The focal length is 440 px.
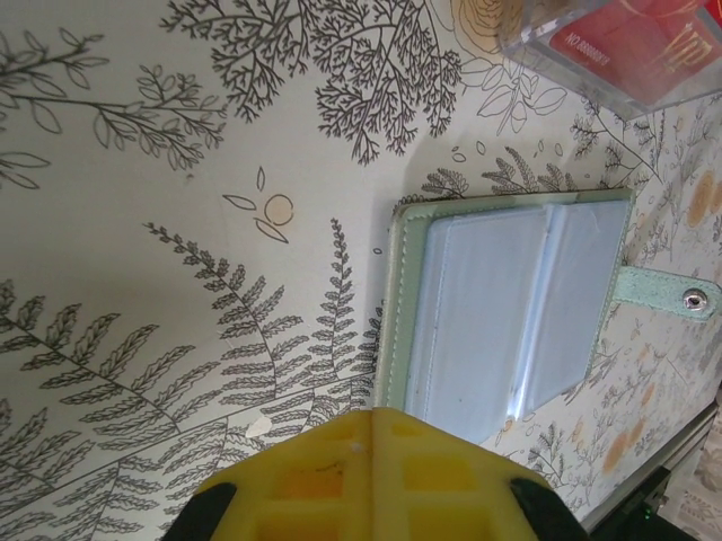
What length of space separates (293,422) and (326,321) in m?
0.030

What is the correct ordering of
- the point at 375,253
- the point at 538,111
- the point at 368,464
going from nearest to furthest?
the point at 368,464 < the point at 375,253 < the point at 538,111

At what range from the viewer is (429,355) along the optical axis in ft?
0.456

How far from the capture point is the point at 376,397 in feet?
0.452

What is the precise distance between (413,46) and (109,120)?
0.074 m

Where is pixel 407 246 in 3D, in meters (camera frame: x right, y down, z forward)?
(0.012, -0.007, 0.124)

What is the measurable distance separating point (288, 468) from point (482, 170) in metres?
0.109

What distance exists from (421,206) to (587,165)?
0.104 metres

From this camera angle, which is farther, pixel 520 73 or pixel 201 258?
pixel 520 73

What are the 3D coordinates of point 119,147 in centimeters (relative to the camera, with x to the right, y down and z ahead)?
(-4.4, -2.2, 7.8)

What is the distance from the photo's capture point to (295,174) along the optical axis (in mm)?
101

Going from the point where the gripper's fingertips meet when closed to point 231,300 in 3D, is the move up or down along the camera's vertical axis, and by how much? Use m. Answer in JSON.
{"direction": "up", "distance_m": 0.028}

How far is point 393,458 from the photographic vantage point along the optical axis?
0.071m

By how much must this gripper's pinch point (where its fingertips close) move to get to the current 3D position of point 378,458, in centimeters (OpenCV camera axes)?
(0.0, -0.4, -2.3)

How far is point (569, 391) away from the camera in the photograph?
0.247m

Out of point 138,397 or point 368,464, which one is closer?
point 368,464

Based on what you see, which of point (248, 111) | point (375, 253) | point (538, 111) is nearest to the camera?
point (248, 111)

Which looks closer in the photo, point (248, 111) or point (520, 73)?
point (248, 111)

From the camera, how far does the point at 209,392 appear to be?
104 mm

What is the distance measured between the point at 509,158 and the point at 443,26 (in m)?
0.052

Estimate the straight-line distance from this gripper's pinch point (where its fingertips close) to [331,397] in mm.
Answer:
38

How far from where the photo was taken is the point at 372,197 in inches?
4.64

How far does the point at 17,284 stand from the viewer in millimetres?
75

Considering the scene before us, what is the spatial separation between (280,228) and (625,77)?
0.143 m

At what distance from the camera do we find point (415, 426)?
3.21 inches

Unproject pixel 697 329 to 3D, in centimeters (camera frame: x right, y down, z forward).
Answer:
(30.8, 5.4, 40.2)

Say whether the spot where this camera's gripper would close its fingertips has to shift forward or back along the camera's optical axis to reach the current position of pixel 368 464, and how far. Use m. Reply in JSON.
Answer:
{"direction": "back", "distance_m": 0.025}
